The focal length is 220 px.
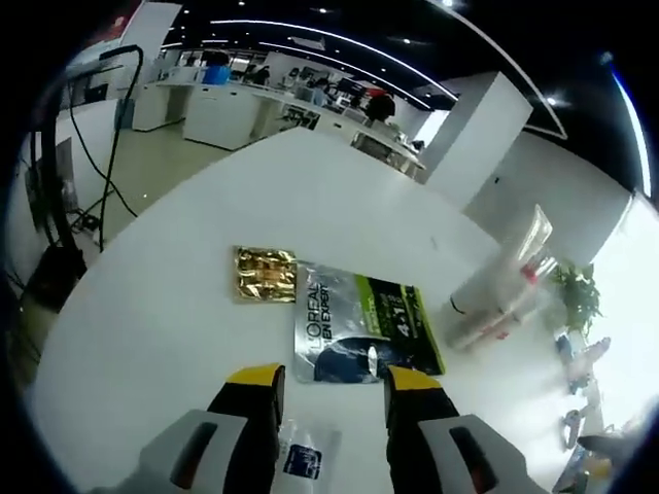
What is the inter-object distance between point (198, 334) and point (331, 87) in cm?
514.7

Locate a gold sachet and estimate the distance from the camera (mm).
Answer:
[265, 275], 192 mm

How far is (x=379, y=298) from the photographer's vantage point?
0.769 ft

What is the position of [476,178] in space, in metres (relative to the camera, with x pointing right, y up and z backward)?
(1.791, 1.151, -2.196)

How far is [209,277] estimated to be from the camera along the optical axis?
16.4 centimetres

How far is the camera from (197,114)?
1.735 metres

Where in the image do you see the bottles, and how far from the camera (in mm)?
(506,286), 177 mm

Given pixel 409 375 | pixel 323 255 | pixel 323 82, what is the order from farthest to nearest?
pixel 323 82, pixel 323 255, pixel 409 375

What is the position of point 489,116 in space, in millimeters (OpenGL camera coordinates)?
(1825, 1807, -1619)

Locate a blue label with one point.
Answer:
(304, 458)

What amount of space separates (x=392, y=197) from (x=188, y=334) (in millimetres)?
521

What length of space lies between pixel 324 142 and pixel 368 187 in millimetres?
338

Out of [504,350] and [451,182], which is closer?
[504,350]

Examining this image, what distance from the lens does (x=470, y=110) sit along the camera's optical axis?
1.730m

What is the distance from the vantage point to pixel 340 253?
26.3 centimetres

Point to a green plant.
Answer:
(577,293)

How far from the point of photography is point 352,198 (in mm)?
400

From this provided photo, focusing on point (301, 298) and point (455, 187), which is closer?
point (301, 298)

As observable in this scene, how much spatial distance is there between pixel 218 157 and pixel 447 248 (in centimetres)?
237.4

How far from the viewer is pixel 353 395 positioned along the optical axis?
0.148 meters

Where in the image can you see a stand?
[50, 165]

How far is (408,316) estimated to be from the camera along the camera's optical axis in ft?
0.772
